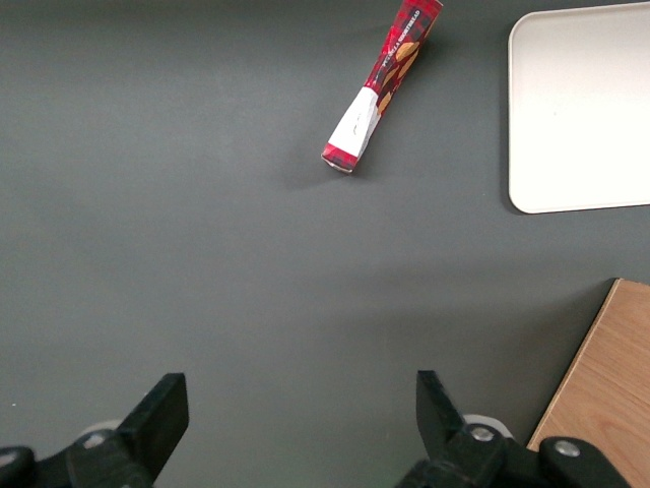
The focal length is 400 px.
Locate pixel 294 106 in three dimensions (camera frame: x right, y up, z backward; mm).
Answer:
(-47, 198, -544)

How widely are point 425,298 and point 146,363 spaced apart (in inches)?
17.30

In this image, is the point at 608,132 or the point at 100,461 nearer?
the point at 100,461

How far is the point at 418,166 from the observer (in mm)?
557

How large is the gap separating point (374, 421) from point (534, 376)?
10.23 inches

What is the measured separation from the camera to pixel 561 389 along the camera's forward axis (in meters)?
0.597

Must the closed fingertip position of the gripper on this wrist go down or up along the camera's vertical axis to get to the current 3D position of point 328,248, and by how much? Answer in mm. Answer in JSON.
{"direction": "up", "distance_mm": 54}

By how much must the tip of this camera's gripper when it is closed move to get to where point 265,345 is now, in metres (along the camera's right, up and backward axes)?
(-0.083, -0.094, -0.439)

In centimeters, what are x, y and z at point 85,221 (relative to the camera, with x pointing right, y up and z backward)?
(-35.3, 4.1, -57.1)

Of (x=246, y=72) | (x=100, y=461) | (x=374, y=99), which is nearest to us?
(x=100, y=461)

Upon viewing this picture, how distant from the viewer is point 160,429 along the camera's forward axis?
12.5 centimetres

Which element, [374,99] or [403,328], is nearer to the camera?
[374,99]

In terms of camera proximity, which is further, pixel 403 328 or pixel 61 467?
pixel 403 328

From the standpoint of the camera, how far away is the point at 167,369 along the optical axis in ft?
2.003

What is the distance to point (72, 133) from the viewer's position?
1.805 ft

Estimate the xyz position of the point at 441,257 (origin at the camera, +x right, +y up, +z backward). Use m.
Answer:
(0.167, -0.012, -0.579)

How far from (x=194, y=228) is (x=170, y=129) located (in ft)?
0.464

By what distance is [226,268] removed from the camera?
0.583 meters

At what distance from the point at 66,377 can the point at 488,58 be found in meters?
0.782

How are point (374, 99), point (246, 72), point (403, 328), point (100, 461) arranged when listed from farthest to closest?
1. point (403, 328)
2. point (246, 72)
3. point (374, 99)
4. point (100, 461)

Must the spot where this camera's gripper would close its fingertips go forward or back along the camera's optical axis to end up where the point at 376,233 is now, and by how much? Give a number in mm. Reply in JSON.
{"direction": "forward", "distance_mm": 410}

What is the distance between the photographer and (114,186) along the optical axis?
563mm

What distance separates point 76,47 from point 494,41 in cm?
56.5

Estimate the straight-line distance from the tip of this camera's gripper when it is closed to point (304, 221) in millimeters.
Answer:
418

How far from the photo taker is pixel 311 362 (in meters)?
0.607

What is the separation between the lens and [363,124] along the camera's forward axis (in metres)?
0.446

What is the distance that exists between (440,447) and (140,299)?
0.573 metres
